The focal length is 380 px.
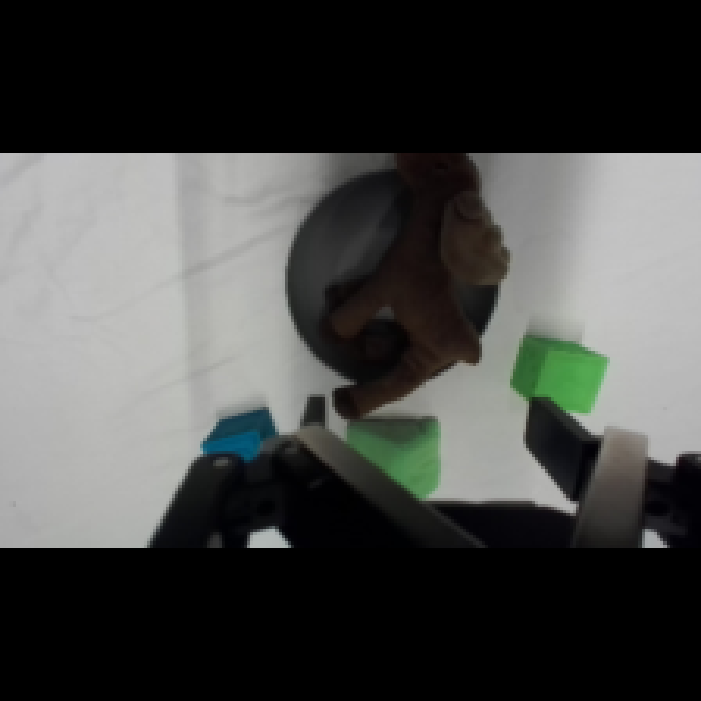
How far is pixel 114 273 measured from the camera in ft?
1.199

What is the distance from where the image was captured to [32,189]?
1.133ft

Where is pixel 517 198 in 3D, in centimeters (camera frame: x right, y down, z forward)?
(15.5, -14.7, 35.4)

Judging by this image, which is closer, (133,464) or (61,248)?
(61,248)

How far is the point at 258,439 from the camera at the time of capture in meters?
0.362

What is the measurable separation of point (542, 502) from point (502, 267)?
0.320 metres

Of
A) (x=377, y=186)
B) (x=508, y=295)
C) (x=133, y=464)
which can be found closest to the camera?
(x=377, y=186)

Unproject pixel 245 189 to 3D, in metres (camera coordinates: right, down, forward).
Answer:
(-0.098, -0.153, 0.348)

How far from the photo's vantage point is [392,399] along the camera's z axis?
1.037 feet

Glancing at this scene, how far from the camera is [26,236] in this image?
1.167 ft

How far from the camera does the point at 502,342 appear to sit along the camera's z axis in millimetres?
391

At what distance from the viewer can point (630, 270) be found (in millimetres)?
373

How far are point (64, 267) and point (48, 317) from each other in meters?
0.055

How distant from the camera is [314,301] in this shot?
1.167 ft

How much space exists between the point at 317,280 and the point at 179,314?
0.471 feet

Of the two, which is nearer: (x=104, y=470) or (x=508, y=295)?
(x=508, y=295)

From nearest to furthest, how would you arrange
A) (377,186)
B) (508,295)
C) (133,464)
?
(377,186) → (508,295) → (133,464)

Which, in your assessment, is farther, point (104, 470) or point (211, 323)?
point (104, 470)

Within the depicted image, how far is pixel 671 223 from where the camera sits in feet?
1.185

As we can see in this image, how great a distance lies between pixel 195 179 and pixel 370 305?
0.200 m

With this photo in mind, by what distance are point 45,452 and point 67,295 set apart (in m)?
0.180

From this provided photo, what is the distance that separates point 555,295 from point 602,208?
0.089m

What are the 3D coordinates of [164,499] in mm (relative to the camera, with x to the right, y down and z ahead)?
(-215, 165, 433)
